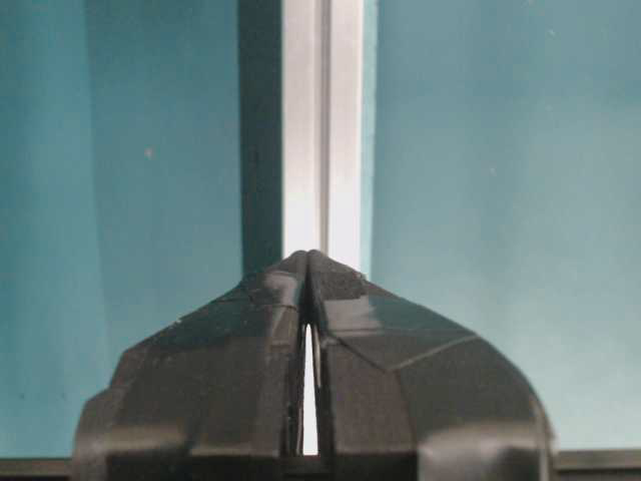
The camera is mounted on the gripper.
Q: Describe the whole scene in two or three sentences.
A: Two dark gripper fingers reach in from the bottom of the view, with their tips together. Behind them is a pale, silvery vertical strip with a groove, set between smooth blue-green surfaces. A dark band runs alongside the strip on the left, and a narrow dark edge crosses the bottom of the picture.
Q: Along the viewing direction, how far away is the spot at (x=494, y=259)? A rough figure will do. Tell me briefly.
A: 31 cm, roughly.
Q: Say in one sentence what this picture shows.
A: A dark two-fingered gripper points toward a pale vertical strip between blue-green panels.
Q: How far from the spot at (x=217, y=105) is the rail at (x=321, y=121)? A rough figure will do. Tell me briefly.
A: Somewhere around 5 cm.
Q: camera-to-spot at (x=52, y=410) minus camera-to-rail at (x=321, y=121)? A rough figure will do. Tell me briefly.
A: Depth difference is 5 cm.
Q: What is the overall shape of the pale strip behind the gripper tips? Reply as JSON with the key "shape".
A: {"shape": "long, straight and narrow"}
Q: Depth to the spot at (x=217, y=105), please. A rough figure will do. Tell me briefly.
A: It's 30 cm away.
